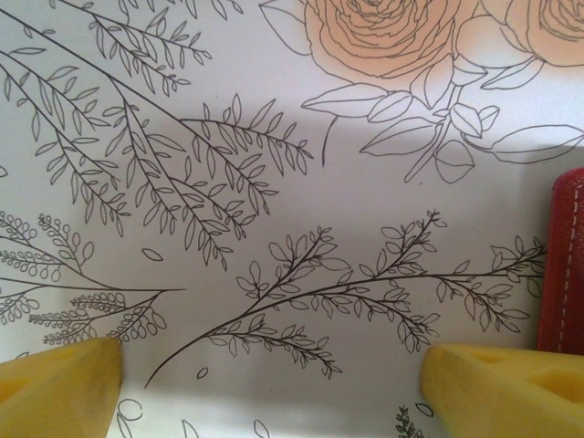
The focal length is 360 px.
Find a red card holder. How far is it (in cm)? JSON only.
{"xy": [566, 265], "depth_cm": 7.5}
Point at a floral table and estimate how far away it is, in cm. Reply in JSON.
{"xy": [274, 182], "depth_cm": 8.7}
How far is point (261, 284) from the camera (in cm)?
9.0
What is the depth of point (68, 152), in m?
0.090
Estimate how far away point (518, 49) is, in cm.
7.9
